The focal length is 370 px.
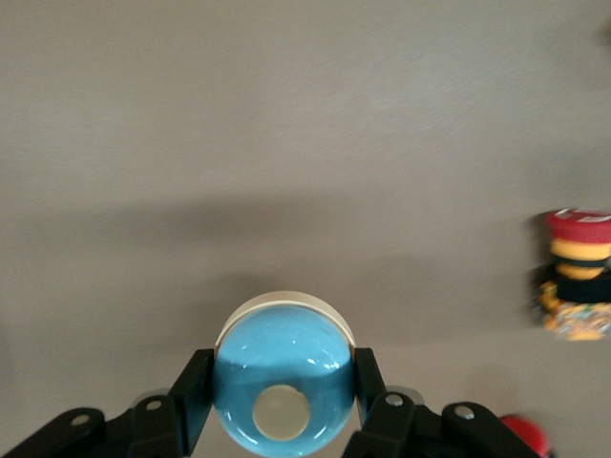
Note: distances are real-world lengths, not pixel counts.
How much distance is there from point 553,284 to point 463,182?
85 mm

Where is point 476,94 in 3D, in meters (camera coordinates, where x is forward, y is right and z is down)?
(0.225, 0.104, -0.083)

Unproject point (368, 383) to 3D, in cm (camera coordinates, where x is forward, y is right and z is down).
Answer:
(12.6, 2.1, 5.2)

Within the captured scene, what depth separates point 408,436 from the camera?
0.097 m

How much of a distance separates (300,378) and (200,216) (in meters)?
0.148

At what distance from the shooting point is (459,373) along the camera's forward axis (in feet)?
0.857

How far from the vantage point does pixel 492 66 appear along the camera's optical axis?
222mm

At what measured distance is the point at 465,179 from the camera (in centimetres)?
23.4

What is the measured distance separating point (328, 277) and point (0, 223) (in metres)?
0.228

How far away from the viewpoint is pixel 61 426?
0.101 meters

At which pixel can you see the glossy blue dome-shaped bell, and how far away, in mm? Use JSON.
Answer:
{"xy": [282, 363], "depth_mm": 129}

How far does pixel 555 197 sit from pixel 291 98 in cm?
17.9

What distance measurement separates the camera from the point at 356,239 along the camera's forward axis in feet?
0.799

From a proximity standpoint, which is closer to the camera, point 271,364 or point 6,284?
point 271,364

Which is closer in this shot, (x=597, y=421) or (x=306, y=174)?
(x=306, y=174)

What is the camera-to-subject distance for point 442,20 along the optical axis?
0.218 meters

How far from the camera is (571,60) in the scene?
0.721 feet

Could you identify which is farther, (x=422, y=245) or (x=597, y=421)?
(x=597, y=421)
